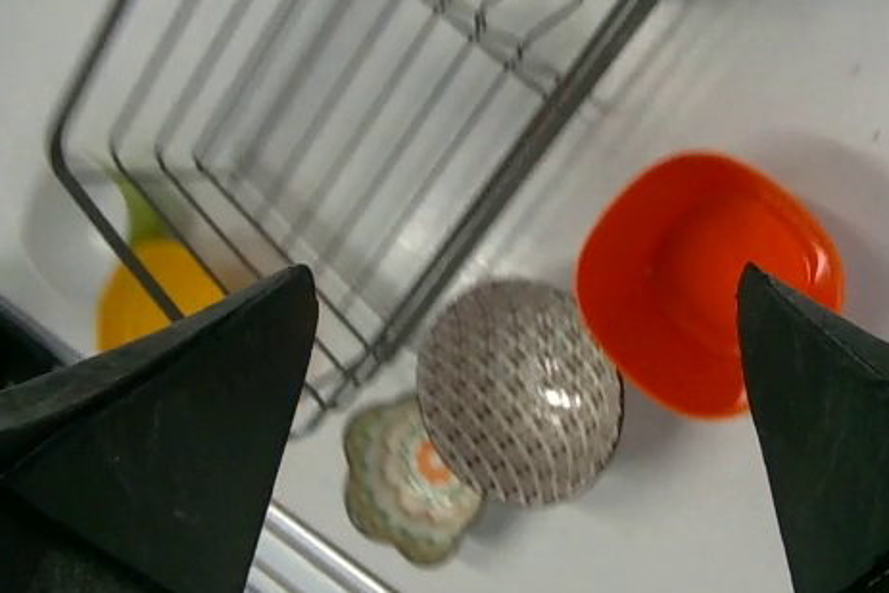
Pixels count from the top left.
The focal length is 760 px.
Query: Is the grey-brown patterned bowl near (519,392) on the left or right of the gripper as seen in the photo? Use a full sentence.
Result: Relative to the gripper, the grey-brown patterned bowl near (519,392) is on the left.
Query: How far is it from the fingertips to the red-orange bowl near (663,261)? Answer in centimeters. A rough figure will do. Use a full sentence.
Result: Measured from the fingertips, the red-orange bowl near (663,261) is 28 cm away.
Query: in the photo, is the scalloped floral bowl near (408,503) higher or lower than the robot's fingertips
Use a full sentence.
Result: The scalloped floral bowl near (408,503) is lower in the photo.
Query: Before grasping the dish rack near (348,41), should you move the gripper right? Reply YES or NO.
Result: NO
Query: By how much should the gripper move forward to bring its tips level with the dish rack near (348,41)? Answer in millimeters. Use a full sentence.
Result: In the gripper's forward direction, the gap from the tips to the dish rack near (348,41) measures 311 mm.
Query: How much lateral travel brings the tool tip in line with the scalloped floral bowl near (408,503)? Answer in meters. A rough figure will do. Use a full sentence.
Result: Relative to the jaws, the side-to-side position of the scalloped floral bowl near (408,503) is 0.08 m left.
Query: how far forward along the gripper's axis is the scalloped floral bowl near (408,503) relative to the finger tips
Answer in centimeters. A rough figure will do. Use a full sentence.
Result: Moving straight along its axis, the tool tip reaches the level of the scalloped floral bowl near (408,503) after 7 cm.
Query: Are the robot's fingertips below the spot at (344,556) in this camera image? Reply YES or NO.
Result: NO.
